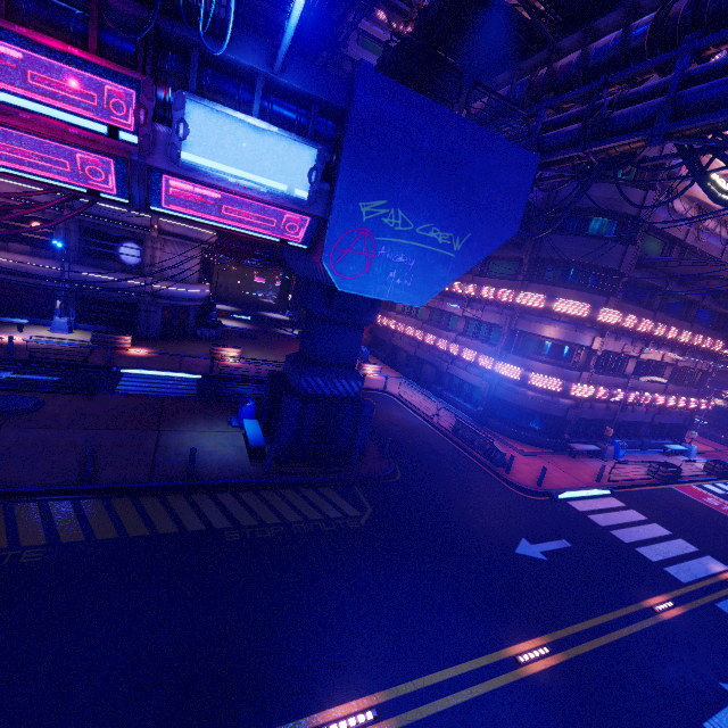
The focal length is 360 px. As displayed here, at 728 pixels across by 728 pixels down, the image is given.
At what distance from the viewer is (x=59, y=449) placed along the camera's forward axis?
12.5 meters

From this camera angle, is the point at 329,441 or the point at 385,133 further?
the point at 329,441

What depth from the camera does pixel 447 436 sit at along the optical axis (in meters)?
22.3

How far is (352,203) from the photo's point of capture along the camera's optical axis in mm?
10922

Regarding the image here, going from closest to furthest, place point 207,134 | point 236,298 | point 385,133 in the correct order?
point 207,134 < point 385,133 < point 236,298

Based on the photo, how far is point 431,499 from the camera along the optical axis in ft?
49.5

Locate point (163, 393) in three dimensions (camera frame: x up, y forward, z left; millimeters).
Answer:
(-1554, 19500, 10755)

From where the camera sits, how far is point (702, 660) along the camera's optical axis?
33.2 feet

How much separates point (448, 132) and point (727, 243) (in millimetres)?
26210

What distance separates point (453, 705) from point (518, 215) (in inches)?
570

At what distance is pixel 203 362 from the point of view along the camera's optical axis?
2553 centimetres

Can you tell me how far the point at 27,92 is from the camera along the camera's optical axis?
755 centimetres

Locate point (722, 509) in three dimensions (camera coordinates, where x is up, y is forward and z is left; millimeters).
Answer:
(-8386, 21047, -20751)

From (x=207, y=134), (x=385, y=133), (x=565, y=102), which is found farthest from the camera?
(x=565, y=102)

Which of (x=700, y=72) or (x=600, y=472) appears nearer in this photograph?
(x=700, y=72)

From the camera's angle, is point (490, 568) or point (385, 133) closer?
point (385, 133)

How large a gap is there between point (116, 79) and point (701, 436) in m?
52.9

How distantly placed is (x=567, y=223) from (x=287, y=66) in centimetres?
1953

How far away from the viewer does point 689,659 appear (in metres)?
10.1

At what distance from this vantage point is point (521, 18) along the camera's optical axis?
47.1ft

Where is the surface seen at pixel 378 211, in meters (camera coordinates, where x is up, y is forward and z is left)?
(4.76, 11.32, -0.44)

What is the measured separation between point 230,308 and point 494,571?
4917 centimetres

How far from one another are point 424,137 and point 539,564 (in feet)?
48.0
